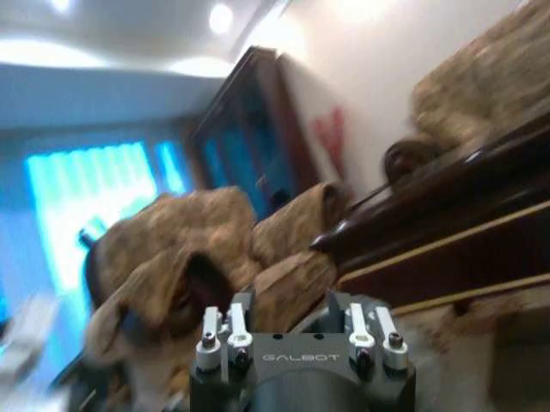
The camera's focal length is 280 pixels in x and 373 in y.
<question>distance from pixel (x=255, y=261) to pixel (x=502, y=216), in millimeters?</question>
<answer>1282</answer>
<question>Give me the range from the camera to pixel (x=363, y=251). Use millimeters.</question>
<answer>695</answer>
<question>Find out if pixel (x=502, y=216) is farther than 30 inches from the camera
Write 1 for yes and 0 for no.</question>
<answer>0</answer>
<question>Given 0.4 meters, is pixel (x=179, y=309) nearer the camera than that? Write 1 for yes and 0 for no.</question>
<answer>0</answer>
